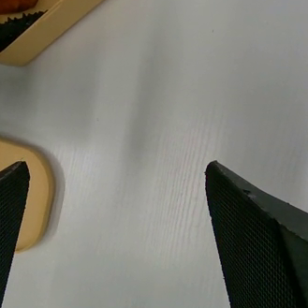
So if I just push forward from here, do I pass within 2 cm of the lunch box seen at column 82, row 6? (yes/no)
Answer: no
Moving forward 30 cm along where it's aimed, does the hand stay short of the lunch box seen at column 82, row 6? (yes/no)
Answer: no
